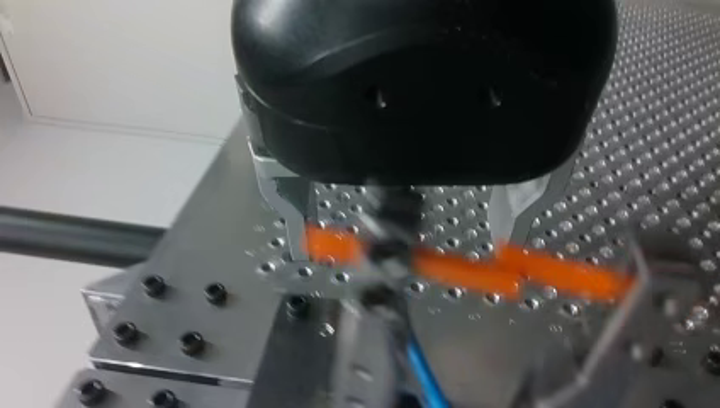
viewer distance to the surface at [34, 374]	97.8 cm
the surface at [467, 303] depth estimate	26.6 cm
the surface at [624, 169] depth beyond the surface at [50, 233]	5.7 cm
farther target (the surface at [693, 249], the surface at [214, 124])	the surface at [214, 124]
